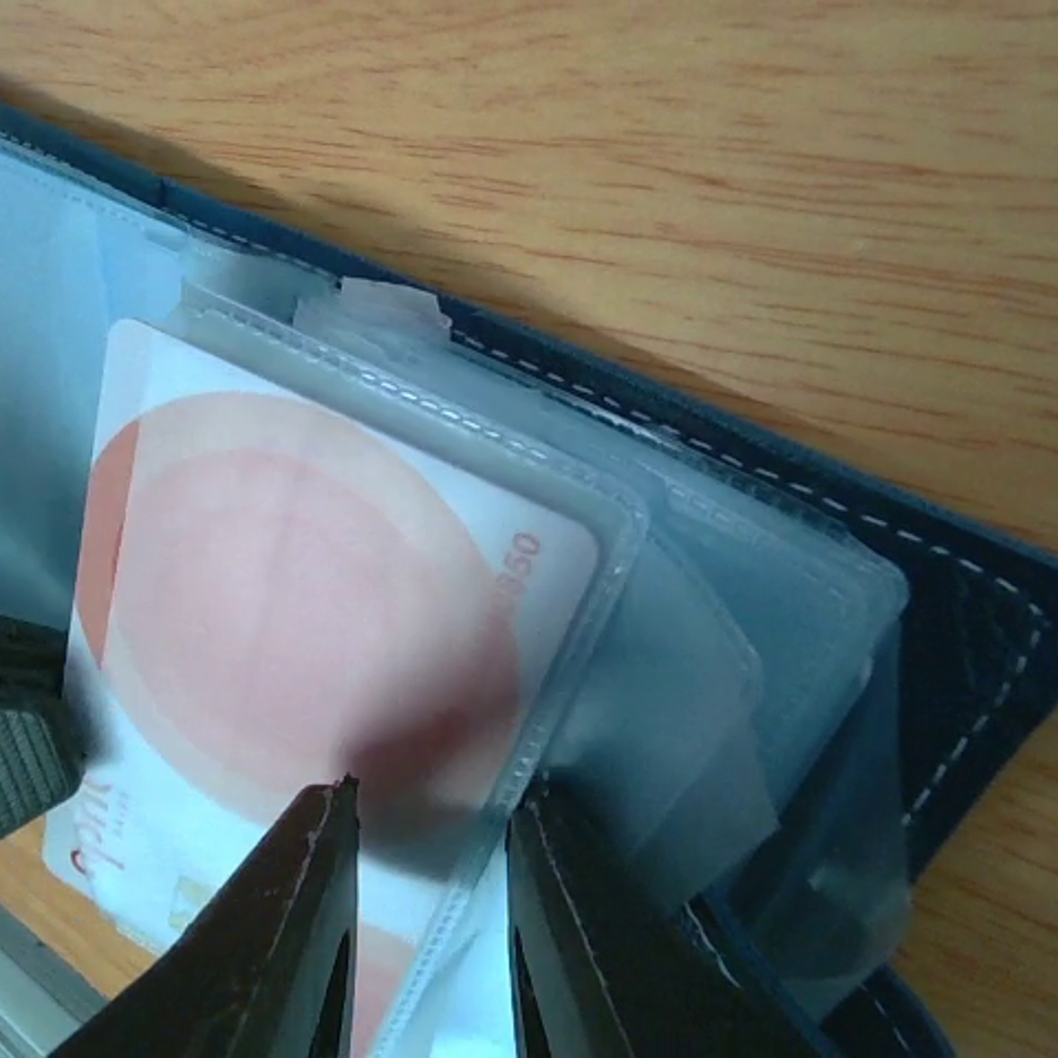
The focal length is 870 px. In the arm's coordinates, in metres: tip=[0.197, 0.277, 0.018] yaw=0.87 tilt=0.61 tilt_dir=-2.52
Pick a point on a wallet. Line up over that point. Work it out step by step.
Wallet: at (40, 241)
Where the gripper would land: (433, 829)
Offset right in the picture ≈ -0.067 m
Offset up in the picture ≈ 0.062 m
Picture right, in the arm's axes = (cos(yaw), sin(yaw)) = (cos(0.87), sin(0.87)) = (0.645, 0.764)
Picture up, in the arm's axes = (-sin(yaw), cos(yaw)) = (-0.764, 0.645)
Move = offset right * picture right + offset up * picture up = -0.067 * (0.645, 0.764) + 0.062 * (-0.764, 0.645) = (-0.091, -0.011) m
Target = tip + move = (0.197, 0.277) + (-0.091, -0.011) = (0.106, 0.266) m
Length of the move = sqrt((-0.091)^2 + (-0.011)^2) = 0.092 m
Already lined up (within 0.02 m)? 0.092 >= 0.02, so no
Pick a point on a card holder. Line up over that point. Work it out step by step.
Card holder: at (9, 314)
Where the gripper would land: (433, 829)
Offset right in the picture ≈ -0.077 m
Offset up in the picture ≈ 0.053 m
Picture right, in the arm's axes = (cos(yaw), sin(yaw)) = (cos(0.87), sin(0.87)) = (0.645, 0.764)
Picture up, in the arm's axes = (-sin(yaw), cos(yaw)) = (-0.764, 0.645)
Move = offset right * picture right + offset up * picture up = -0.077 * (0.645, 0.764) + 0.053 * (-0.764, 0.645) = (-0.090, -0.025) m
Target = tip + move = (0.197, 0.277) + (-0.090, -0.025) = (0.107, 0.252) m
Length of the move = sqrt((-0.090)^2 + (-0.025)^2) = 0.093 m
Already lined up (within 0.02 m)? 0.093 >= 0.02, so no
